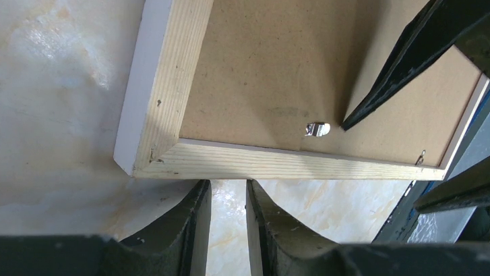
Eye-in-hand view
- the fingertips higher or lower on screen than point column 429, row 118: lower
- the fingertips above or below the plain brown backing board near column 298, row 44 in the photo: below
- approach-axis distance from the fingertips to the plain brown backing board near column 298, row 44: 5 cm
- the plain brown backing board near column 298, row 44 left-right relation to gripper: right
